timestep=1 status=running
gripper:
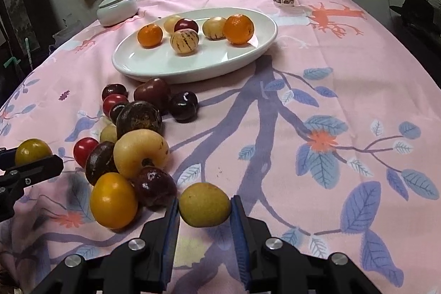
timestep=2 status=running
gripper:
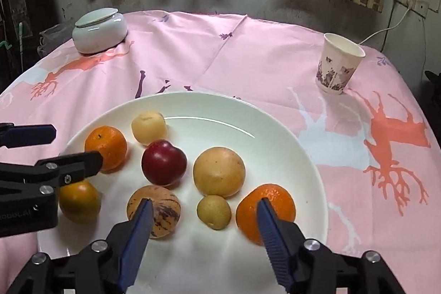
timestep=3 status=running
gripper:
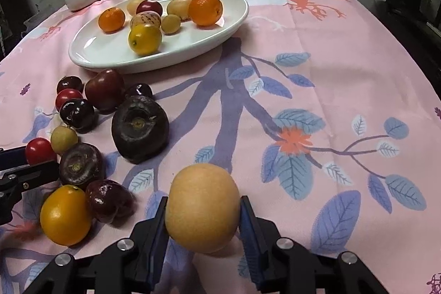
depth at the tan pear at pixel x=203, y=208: 9 cm
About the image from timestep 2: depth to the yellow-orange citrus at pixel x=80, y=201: 15 cm
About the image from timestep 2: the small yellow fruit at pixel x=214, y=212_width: 3 cm
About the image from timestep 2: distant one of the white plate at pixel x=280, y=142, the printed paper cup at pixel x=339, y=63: The printed paper cup
